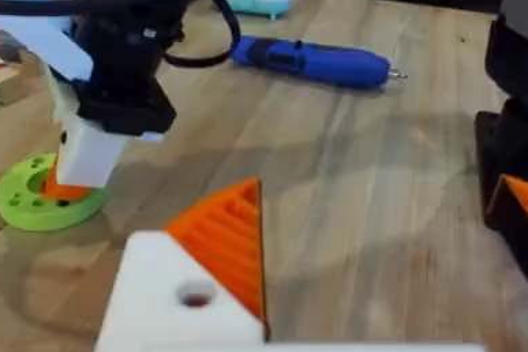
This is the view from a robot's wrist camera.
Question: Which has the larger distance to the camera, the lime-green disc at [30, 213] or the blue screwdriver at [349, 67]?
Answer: The blue screwdriver lies farther out.

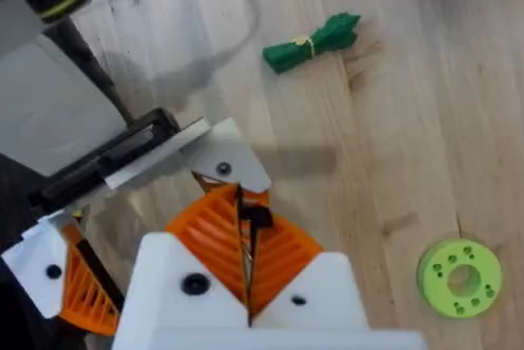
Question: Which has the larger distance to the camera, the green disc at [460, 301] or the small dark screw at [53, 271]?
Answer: The green disc lies farther out.

